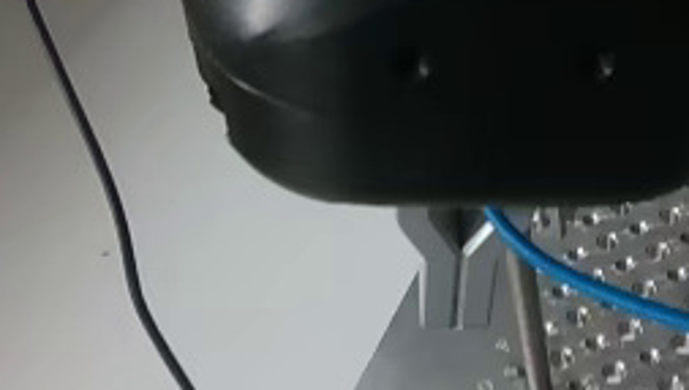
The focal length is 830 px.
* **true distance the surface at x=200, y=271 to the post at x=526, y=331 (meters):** 1.09
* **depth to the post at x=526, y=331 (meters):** 0.26
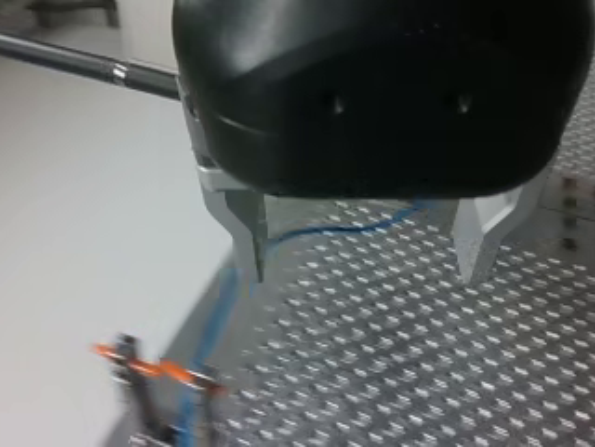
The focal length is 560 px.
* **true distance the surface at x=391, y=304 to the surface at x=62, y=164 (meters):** 1.46
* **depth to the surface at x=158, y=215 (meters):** 1.53
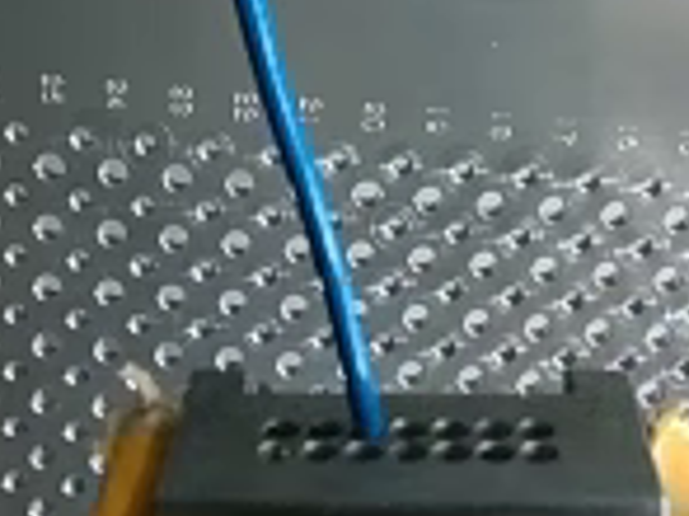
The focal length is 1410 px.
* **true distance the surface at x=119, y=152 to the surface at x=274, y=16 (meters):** 0.07
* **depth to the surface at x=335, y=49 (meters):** 0.43
